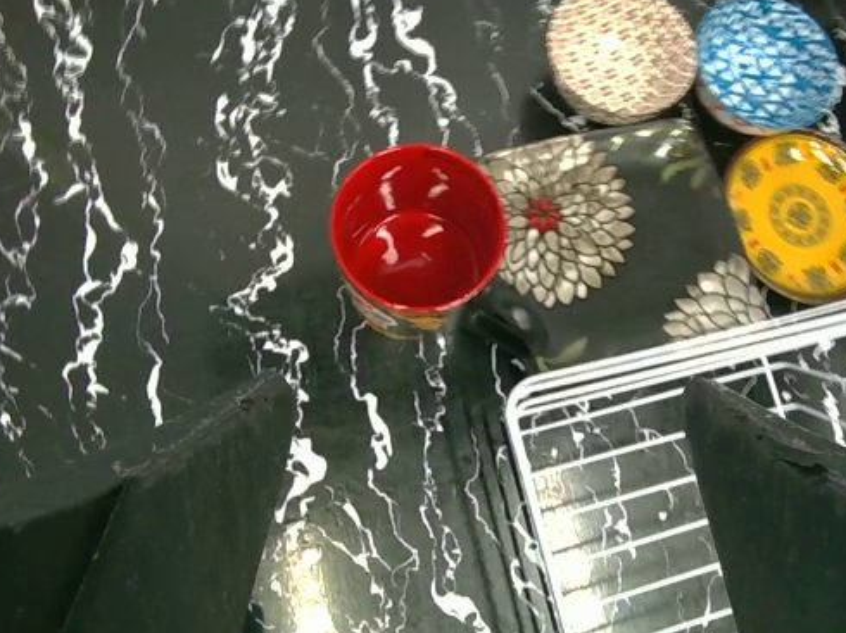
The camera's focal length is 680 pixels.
What is the fingertip distance to the beige-brown patterned bowl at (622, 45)? Report lengths in centimetres. A rough figure will do. Reply in plain English. The separation between the fingertips and the beige-brown patterned bowl measures 43 cm.
Q: how far are the fingertips from the patterned dish at (625, 261)? Report lengths in centimetres. A rough figure will do. Reply in plain English. Distance from the fingertips to the patterned dish at (625, 261): 39 cm.
For alignment with the red mug, what lateral step should the arm take? Report lengths in centimetres. A rough figure will do. Reply in plain English. The sideways correction needed to align the end effector with the red mug is 6 cm left.
Is the gripper going to be short of the red mug even after moving 16 cm in the direction it points? yes
